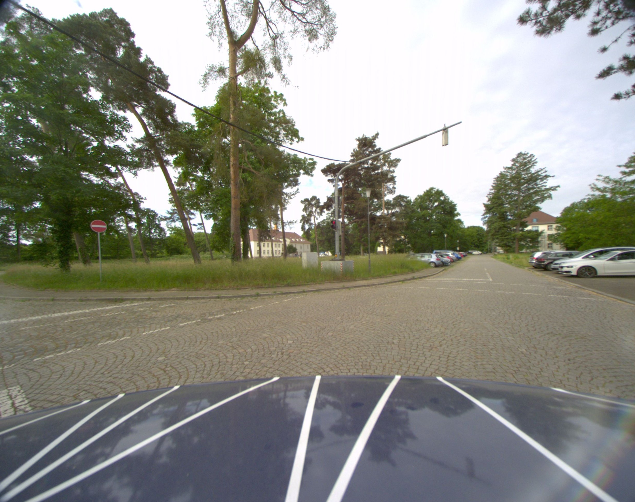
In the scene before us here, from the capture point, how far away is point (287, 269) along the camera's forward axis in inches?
511

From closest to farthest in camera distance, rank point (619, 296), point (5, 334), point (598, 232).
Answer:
1. point (5, 334)
2. point (619, 296)
3. point (598, 232)

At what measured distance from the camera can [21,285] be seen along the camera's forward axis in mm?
13650

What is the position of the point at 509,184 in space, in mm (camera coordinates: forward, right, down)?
(70485, 57131, -19557)

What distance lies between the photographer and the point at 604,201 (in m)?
19.2

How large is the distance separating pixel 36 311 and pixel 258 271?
7657 millimetres

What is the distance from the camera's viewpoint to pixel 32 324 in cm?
624

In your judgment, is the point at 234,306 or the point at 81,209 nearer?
the point at 234,306

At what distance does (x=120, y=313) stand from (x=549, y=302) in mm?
13482

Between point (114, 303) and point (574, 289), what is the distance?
1872 cm

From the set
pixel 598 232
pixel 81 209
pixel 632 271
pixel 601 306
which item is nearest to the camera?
pixel 601 306

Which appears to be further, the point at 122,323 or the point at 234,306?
the point at 234,306

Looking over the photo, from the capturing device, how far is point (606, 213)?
662 inches

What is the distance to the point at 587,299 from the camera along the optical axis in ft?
25.2

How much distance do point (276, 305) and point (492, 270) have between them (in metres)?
19.0

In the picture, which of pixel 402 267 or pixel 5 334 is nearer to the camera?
pixel 5 334

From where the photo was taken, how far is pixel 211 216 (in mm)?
21356

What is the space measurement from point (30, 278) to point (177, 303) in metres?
14.1

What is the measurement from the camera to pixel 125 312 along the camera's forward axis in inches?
298

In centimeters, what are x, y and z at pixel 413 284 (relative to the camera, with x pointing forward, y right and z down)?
(1227, 504, 174)

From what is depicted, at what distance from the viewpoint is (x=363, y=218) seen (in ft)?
92.7

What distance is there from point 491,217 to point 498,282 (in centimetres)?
7586

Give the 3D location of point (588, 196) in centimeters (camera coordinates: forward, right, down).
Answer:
(1860, 2139, -428)
